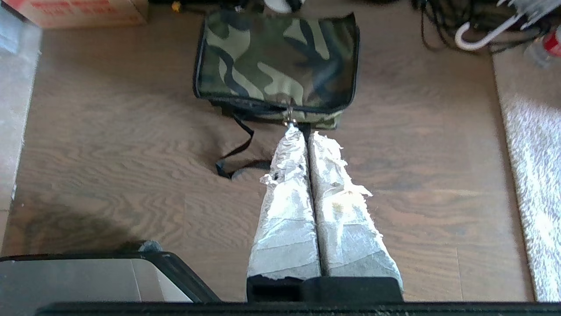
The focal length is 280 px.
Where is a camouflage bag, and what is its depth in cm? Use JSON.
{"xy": [276, 61], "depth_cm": 53.3}
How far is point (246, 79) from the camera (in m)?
0.528
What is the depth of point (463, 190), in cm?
63.5
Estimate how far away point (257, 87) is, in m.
0.525
